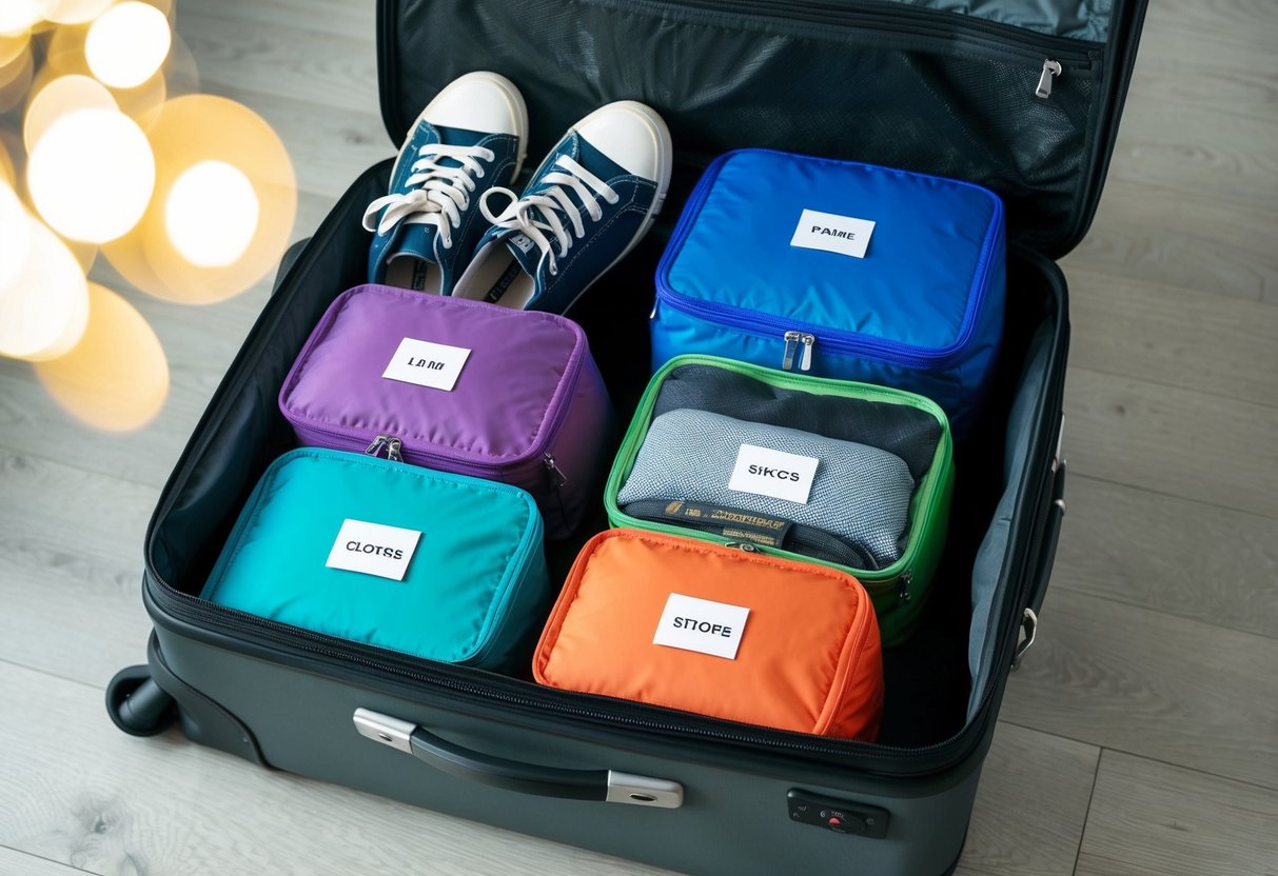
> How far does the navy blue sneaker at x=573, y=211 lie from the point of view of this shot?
I'd estimate 1.61 meters.
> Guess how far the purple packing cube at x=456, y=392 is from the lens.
Estimated at 1.48 meters.
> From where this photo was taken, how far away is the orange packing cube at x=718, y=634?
Somewhere near 1.35 meters.
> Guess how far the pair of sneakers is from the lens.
1.59 meters, roughly.
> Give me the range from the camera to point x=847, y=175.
Looks like 1.58 meters.
